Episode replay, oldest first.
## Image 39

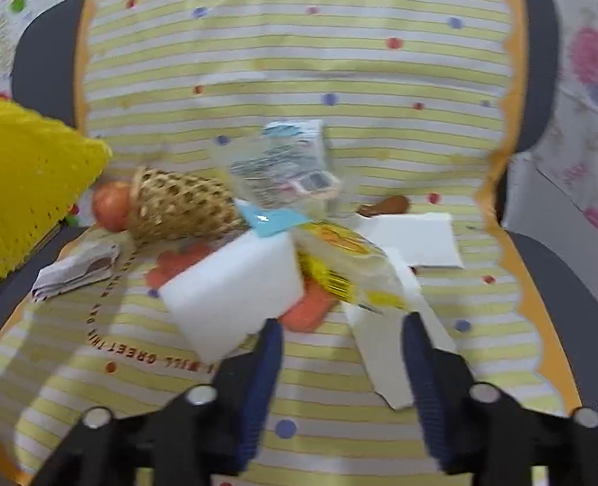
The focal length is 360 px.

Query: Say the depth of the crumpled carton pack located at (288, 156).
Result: 320 mm
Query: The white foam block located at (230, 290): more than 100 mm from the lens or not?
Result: Yes
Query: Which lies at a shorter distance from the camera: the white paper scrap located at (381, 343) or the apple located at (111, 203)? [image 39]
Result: The white paper scrap
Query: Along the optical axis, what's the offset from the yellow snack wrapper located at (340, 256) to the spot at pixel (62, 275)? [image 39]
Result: 102 mm
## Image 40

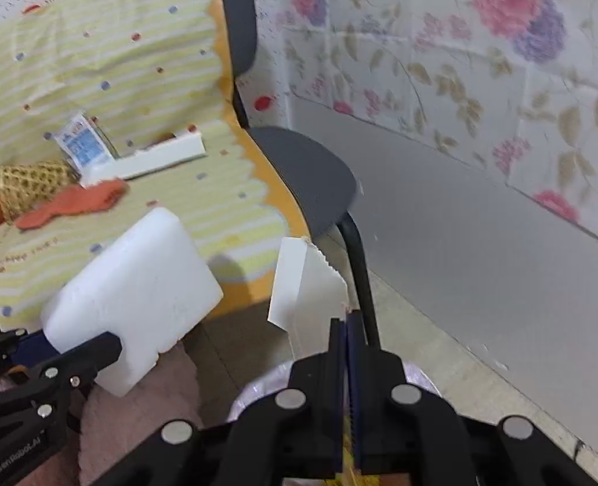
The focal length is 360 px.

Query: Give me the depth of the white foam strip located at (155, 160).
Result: 520 mm
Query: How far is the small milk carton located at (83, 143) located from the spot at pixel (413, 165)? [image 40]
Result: 587 mm
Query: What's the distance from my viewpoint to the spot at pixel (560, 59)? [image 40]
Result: 300 mm
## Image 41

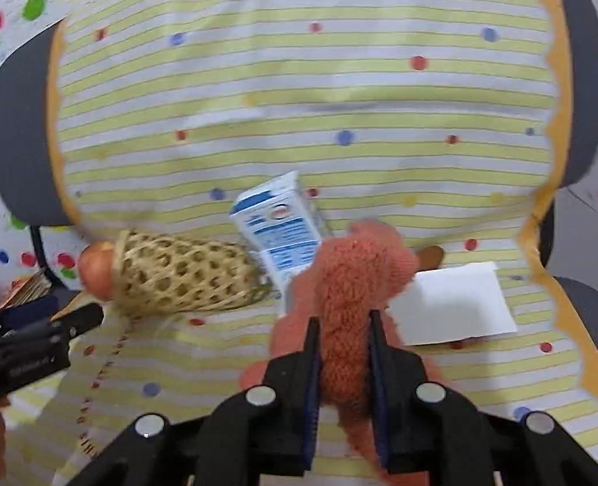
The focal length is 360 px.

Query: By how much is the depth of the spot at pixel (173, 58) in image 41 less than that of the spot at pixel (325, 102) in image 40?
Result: 502 mm
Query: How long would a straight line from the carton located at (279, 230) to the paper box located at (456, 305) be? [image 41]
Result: 174 mm
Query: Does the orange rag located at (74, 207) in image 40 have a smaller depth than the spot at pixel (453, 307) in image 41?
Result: No
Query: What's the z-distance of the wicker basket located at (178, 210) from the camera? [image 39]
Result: 379 mm
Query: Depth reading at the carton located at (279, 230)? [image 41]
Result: 321 mm
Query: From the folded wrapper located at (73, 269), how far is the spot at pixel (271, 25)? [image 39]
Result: 359 mm
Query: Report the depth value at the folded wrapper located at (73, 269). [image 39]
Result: 367 mm
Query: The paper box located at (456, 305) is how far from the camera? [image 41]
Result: 295 mm
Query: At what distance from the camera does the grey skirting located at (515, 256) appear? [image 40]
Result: 495 mm
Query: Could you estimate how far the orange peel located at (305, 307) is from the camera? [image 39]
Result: 288 mm
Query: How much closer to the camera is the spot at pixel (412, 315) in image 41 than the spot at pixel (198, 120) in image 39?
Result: 96 mm
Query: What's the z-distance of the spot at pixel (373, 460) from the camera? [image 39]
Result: 198 mm
